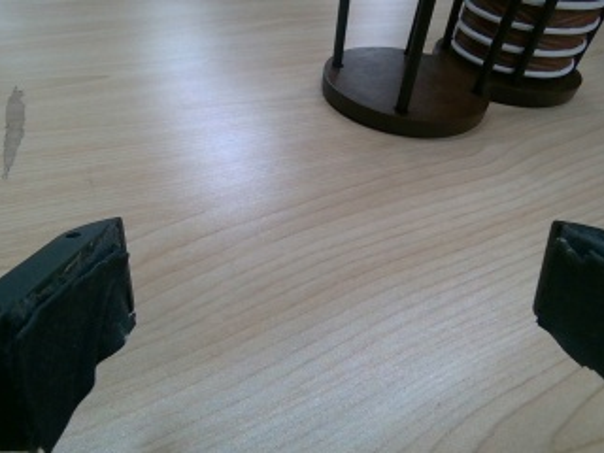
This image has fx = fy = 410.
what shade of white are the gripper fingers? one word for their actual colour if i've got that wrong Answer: black
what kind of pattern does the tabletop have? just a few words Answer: wavy wood grain
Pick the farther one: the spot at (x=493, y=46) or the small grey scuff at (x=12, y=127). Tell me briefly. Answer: The spot at (x=493, y=46) lies farther out.
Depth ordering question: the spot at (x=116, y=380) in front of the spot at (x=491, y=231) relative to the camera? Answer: yep
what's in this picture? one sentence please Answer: a light wooden surface with two dark gripper fingers at the sides and a dark round-based holder with thin posts at the top, next to something brown with white bands.
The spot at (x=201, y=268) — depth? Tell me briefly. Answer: Approximately 6.1 inches.
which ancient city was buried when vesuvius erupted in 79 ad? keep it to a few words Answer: pompeii, along with herculaneum
